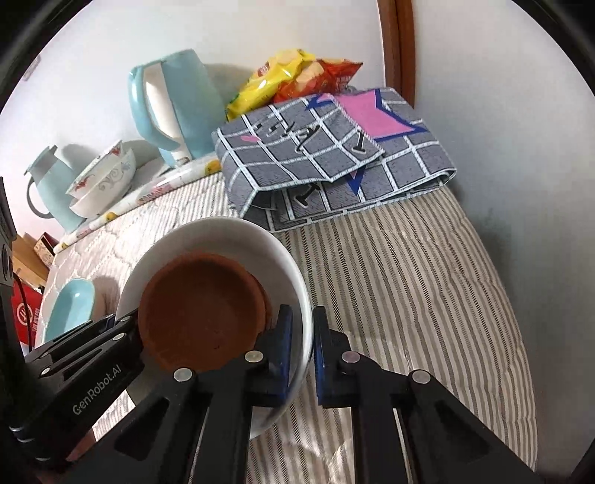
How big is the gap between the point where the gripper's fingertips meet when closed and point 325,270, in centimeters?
8.3

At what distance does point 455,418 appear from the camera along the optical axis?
44 millimetres

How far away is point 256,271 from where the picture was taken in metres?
0.133

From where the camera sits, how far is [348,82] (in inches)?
11.20

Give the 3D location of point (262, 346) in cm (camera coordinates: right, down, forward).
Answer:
(-1.6, 3.6, 8.3)

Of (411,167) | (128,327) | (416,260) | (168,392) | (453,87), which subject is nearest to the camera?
(168,392)

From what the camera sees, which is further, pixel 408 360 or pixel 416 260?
pixel 416 260

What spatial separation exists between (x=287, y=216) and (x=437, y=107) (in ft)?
1.240

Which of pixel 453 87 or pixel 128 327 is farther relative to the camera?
pixel 453 87

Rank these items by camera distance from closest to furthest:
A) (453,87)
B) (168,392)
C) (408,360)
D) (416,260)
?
1. (168,392)
2. (408,360)
3. (416,260)
4. (453,87)

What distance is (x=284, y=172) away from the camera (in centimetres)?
21.0

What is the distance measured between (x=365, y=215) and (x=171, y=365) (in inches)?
8.52

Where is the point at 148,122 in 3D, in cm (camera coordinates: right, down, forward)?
(-20.5, -17.6, 21.5)

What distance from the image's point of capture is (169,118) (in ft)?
0.851

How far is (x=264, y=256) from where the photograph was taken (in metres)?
0.126

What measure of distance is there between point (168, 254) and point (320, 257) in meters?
0.134

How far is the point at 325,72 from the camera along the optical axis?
24.3cm

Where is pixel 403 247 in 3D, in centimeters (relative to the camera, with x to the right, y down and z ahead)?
(9.7, -0.7, 20.5)

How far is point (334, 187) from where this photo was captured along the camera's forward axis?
0.242 m

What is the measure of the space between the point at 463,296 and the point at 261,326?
0.578 ft

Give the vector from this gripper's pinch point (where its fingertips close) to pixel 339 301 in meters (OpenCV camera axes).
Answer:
(0.030, 0.003, 0.060)

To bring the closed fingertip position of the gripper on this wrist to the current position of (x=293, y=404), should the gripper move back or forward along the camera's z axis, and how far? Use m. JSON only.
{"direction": "forward", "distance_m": 0.021}

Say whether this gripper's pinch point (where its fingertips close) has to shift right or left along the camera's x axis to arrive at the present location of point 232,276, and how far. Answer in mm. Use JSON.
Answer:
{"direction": "left", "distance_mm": 39}

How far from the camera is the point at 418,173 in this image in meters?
0.211

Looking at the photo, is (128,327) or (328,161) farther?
(328,161)

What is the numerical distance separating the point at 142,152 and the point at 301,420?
0.615 metres

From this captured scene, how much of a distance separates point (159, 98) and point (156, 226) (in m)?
0.201
